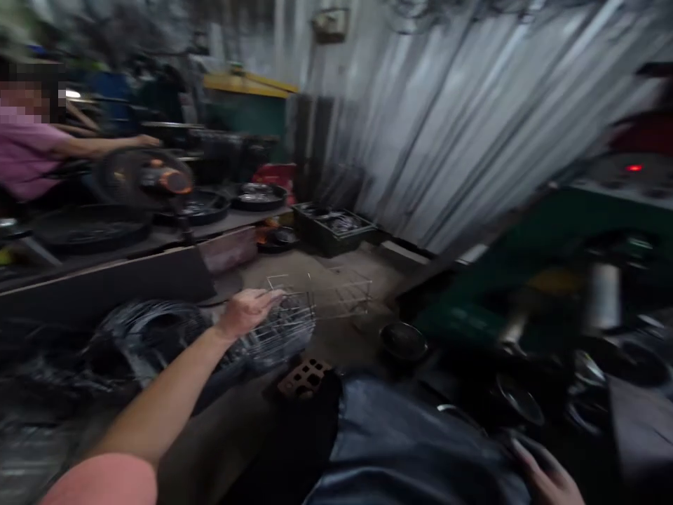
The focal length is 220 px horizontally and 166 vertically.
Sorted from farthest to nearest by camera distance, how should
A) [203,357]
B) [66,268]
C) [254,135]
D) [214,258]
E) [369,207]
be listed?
[369,207], [254,135], [214,258], [66,268], [203,357]

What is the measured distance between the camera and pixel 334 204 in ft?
5.287

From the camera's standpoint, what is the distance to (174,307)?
0.940 m

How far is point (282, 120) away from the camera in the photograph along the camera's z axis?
53.29 inches

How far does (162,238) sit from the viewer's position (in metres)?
0.929

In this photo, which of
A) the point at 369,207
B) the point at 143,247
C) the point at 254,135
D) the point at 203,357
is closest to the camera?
the point at 203,357

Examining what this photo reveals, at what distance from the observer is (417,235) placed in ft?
5.170

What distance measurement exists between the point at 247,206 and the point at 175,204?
508 mm

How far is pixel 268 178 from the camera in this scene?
1.421m

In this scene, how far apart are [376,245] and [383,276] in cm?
33.0

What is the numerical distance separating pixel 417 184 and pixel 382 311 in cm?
98.6

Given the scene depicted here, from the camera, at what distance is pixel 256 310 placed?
327 mm

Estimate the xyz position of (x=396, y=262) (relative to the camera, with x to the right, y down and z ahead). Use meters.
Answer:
(0.412, 0.094, 1.581)

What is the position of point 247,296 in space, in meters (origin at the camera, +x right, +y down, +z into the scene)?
(-0.142, 0.092, 0.342)

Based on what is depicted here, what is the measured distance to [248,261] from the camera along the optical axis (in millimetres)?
1392

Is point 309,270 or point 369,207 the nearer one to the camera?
point 309,270

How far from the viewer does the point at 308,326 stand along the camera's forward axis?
0.731m

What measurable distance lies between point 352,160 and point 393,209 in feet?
1.685

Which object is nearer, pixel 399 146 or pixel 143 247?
pixel 143 247

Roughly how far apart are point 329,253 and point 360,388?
4.099 feet

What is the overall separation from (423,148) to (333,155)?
636mm

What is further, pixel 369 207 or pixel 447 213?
pixel 369 207

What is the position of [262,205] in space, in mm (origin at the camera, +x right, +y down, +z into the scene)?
(-461, -379, 1356)
